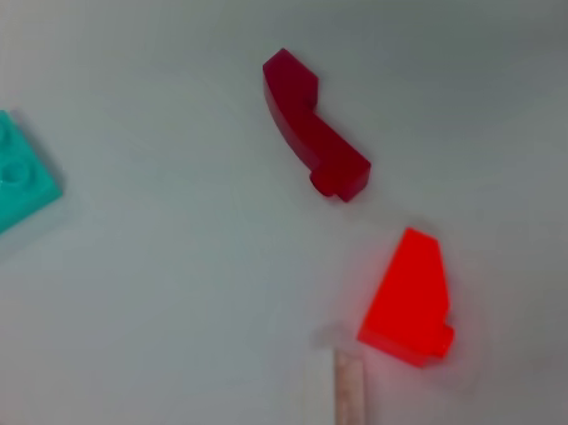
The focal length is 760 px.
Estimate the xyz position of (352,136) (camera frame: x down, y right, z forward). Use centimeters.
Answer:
(-2.4, 2.1, 23.5)

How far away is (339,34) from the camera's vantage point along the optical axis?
0.25m

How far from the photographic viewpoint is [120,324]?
0.21 metres

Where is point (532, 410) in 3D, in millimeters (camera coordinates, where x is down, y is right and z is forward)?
(52, 65, 204)

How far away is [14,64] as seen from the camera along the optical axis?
24.6cm

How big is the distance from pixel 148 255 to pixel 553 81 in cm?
13.8

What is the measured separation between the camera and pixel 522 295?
0.22 meters

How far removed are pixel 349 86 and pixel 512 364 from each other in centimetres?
9.7

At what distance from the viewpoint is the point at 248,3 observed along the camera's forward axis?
0.26 meters

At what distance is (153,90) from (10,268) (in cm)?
7.0

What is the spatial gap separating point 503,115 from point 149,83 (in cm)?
11.3

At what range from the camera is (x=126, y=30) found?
0.824 feet

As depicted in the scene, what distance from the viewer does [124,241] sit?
0.729 ft

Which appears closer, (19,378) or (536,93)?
(19,378)

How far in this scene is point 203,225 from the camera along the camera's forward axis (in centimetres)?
22.4

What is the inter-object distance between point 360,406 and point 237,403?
33mm

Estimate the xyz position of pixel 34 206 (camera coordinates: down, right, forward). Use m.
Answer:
(-0.002, -0.073, 0.221)

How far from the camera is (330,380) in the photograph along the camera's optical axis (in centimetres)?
19.3

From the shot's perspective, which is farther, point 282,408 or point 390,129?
point 390,129

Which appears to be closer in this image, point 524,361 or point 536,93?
point 524,361

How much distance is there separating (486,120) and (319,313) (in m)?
0.08
